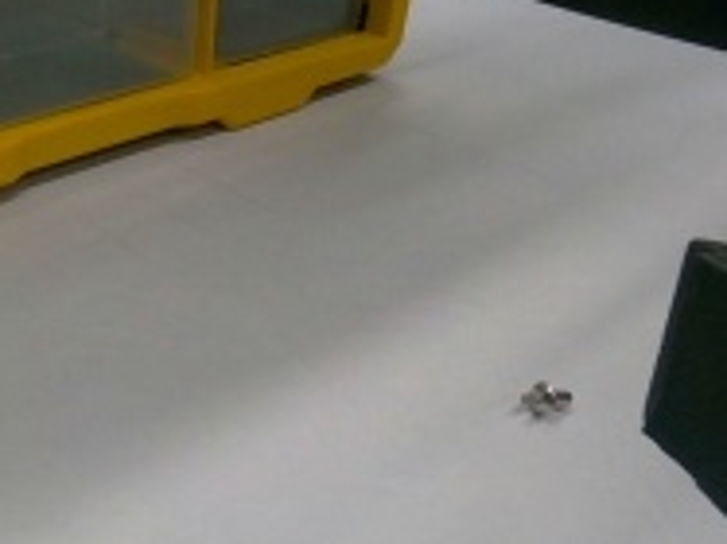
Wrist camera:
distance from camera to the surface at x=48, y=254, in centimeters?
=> Somewhere near 28.1 centimeters.
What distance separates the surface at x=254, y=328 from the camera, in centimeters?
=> I'd say 26.5 centimeters.
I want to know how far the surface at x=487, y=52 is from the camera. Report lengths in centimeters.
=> 55.3 centimeters from the camera.
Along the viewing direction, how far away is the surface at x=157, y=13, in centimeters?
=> I'd say 33.8 centimeters.
